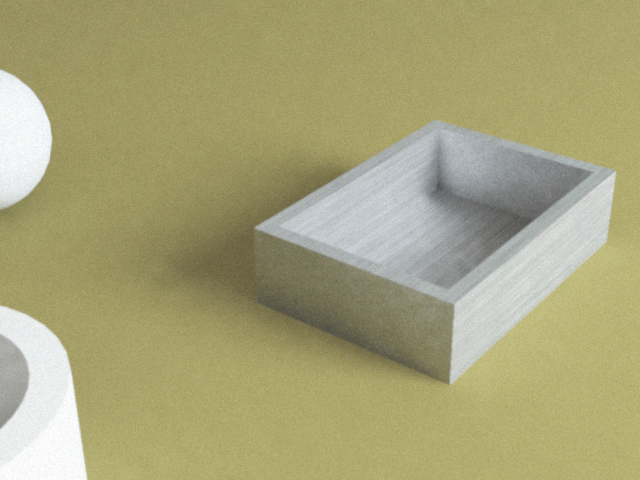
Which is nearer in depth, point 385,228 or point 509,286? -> point 509,286
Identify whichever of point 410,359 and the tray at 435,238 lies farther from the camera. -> the tray at 435,238
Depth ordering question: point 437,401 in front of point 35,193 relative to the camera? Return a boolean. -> true
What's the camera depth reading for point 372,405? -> 15.1 inches
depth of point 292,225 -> 17.0 inches
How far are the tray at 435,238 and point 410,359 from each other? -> 3.6 inches
